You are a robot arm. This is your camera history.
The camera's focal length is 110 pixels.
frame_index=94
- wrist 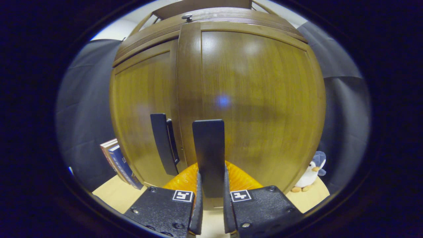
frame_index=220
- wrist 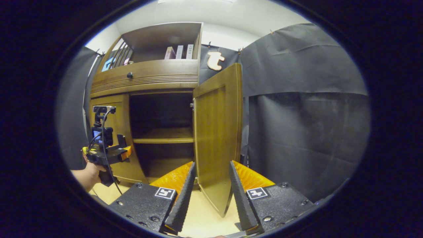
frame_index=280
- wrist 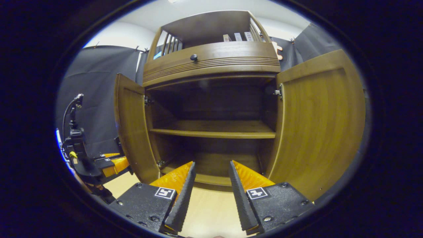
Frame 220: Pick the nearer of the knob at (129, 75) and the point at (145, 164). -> The closer one is the knob at (129, 75).
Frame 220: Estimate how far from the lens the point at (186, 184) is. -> Maybe 8.3 centimeters.
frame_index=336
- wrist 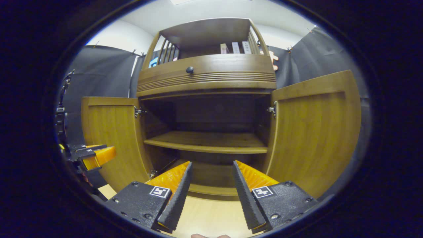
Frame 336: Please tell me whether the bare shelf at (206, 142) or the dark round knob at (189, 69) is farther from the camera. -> The bare shelf is further.
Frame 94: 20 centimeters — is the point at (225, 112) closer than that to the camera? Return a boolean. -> True
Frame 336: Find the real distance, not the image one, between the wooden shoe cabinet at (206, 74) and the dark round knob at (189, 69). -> Roughly 6.7 centimeters.
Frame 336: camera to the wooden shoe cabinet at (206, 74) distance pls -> Looks like 33.6 centimeters.
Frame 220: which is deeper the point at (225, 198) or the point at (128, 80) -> That would be the point at (128, 80).
